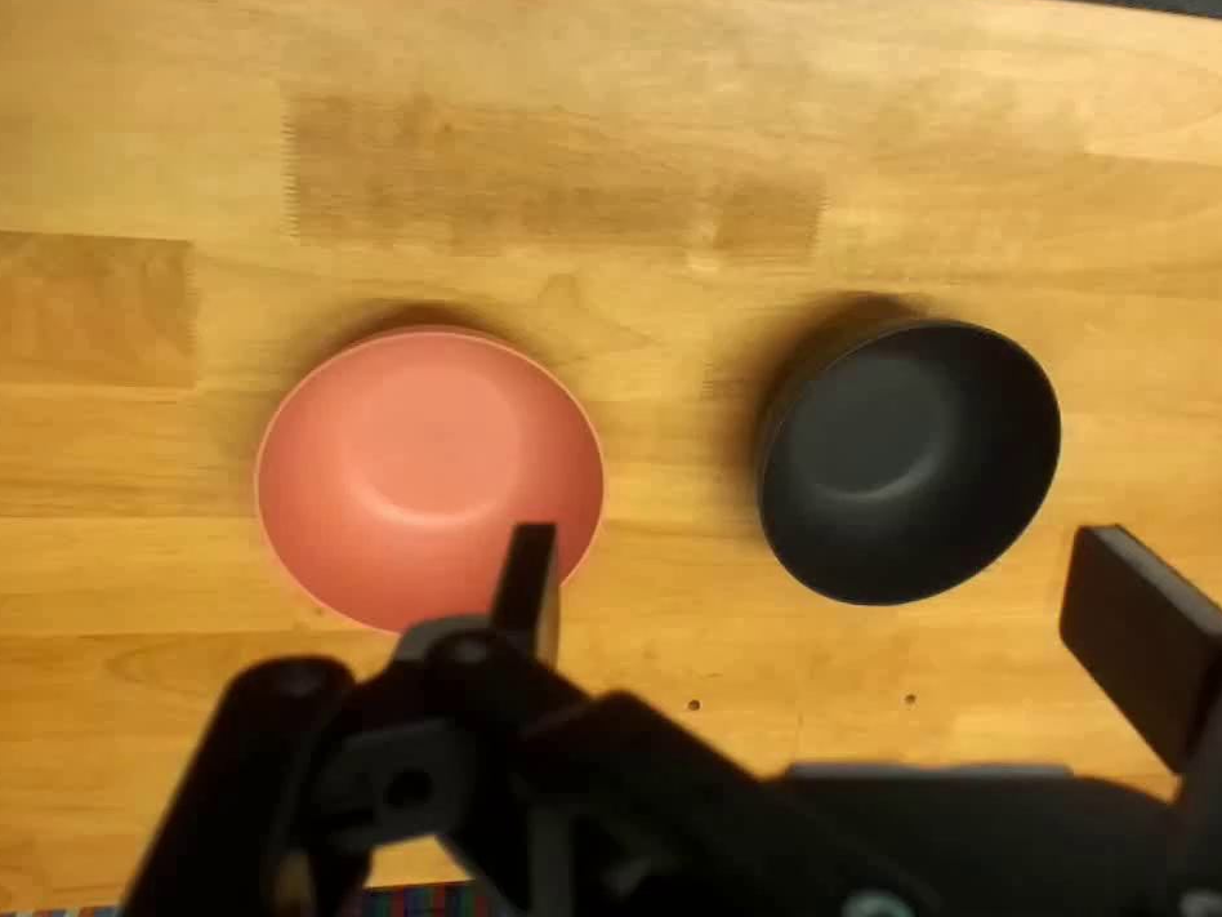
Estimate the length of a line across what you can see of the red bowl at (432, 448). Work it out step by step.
Real size ≈ 17.2 cm
Edge pixels: (268, 540), (582, 410)
Size in pixels = √((582 − 268)² + (540 − 410)²) = 340 px
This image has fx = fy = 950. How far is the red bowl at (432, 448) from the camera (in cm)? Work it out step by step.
Distance = focal length × real size ÷ size in pixels = 950 × 17.2 ÷ 340 = 48.1 cm
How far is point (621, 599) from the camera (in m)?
0.608
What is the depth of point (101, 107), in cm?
43.6
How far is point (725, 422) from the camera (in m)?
0.563
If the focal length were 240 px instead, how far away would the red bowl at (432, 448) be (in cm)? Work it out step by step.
Distance = focal length × real size ÷ size in pixels = 240 × 17.2 ÷ 340 = 12.1 cm
